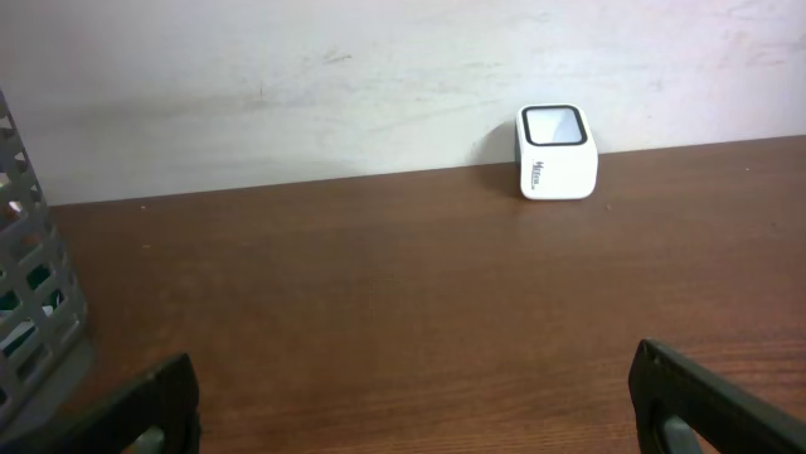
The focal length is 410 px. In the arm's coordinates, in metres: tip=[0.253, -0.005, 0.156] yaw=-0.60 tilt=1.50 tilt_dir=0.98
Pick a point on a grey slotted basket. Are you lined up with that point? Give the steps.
Grey slotted basket: pixel (43, 307)
Spot straight below the gripper: below the picture
Error right in the picture ≈ -0.257 m
Error up in the picture ≈ 0.149 m
Picture right, in the arm's axes = (cos(yaw), sin(yaw)) = (cos(-0.60), sin(-0.60)) = (0.825, -0.565)
Picture up, in the arm's axes = (-sin(yaw), cos(yaw)) = (0.565, 0.825)
Move = error right × picture right + error up × picture up = -0.257 × (0.825, -0.565) + 0.149 × (0.565, 0.825) = (-0.128, 0.268) m
Target = tip + move = (0.253, -0.005) + (-0.128, 0.268) = (0.125, 0.263) m
Length of the move = √((-0.128)² + 0.268²) = 0.297 m
Lined up (within 0.02 m)? 0.297 ≥ 0.02, so no
